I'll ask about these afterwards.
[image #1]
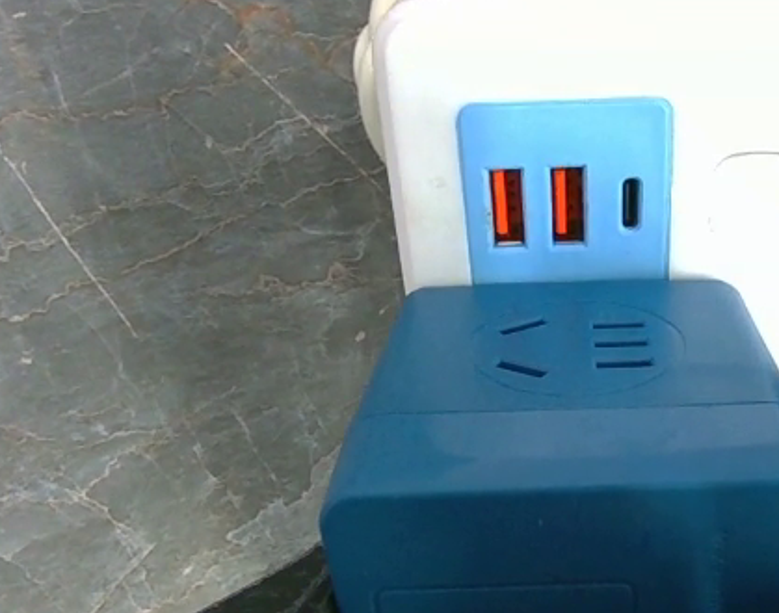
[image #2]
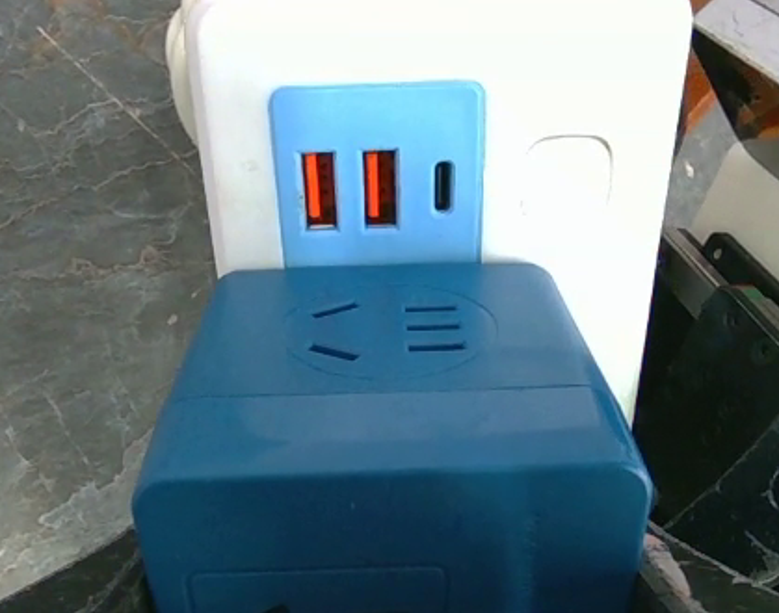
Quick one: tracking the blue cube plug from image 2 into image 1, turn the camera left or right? right
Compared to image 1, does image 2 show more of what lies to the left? no
